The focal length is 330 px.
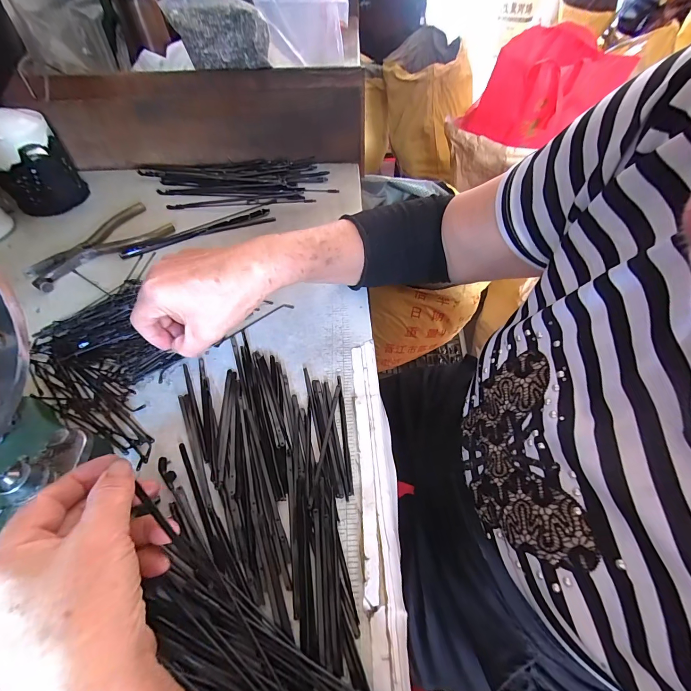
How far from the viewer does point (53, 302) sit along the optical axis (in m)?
0.362

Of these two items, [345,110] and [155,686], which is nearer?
[155,686]

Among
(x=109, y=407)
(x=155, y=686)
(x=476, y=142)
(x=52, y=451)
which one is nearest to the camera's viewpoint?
(x=155, y=686)

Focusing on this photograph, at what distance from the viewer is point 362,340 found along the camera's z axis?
1.052ft

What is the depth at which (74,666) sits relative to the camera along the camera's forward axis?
119 mm

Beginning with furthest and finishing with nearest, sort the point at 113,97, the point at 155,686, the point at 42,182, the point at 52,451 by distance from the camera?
the point at 113,97, the point at 42,182, the point at 52,451, the point at 155,686

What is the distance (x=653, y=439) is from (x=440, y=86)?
145.0cm

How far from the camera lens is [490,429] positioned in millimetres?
252

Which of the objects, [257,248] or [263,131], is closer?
[257,248]

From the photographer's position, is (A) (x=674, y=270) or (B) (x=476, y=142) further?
(B) (x=476, y=142)

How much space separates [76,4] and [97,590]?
0.809m

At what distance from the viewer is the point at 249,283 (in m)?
0.256

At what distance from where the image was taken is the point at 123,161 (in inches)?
20.52

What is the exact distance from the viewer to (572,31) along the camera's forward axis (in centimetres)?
82.3

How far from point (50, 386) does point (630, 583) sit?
43.2 centimetres

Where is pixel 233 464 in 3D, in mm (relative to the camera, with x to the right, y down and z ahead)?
(-83, 89, 246)

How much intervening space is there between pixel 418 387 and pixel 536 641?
0.894ft

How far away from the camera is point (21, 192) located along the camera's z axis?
0.423 metres

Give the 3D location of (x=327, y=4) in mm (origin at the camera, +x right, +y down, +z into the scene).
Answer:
(-22, -420, 414)

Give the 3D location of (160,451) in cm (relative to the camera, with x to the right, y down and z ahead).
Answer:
(-14.5, 8.4, 26.1)

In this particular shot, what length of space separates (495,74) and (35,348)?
1.034 meters

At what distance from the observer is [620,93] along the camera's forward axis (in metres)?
0.189

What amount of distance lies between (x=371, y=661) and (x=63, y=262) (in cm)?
47.6
